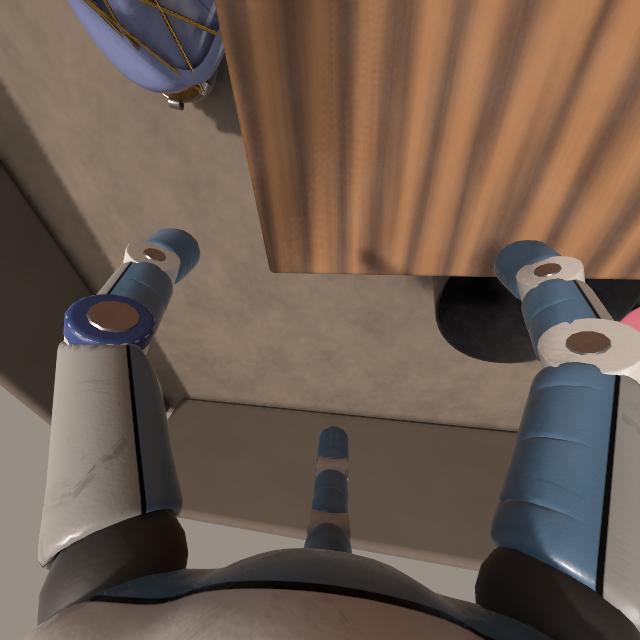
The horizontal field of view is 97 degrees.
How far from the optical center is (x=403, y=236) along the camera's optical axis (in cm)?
28.6

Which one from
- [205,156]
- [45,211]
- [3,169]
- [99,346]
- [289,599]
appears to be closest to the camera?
[289,599]

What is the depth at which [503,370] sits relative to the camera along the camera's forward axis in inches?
55.85

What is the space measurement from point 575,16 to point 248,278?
4.043ft

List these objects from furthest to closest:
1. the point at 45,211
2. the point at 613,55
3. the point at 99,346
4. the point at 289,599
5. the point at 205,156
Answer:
the point at 45,211
the point at 205,156
the point at 613,55
the point at 99,346
the point at 289,599

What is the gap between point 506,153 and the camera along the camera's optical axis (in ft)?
0.753

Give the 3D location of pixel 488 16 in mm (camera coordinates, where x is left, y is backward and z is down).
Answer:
(-111, -185, -200)

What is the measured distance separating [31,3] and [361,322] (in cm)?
149.9

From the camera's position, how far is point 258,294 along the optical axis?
1.358 metres

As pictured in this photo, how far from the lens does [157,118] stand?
0.948m

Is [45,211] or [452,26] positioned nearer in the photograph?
[452,26]

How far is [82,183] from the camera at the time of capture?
3.737 ft

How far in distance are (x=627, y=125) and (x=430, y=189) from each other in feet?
0.453

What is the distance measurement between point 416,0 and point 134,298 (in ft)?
0.852

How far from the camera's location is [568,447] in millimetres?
48

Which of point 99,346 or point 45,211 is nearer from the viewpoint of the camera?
point 99,346

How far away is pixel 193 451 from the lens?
173.8 centimetres

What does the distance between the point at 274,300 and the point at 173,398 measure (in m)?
1.348

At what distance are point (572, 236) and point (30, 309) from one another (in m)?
1.800

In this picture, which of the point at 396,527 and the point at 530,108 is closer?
the point at 530,108

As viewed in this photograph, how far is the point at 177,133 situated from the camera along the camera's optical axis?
3.175 ft

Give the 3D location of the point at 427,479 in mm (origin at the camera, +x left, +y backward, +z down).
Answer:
(-583, -1522, 866)

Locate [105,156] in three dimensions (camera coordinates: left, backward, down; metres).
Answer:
(0.808, -1.056, -0.616)
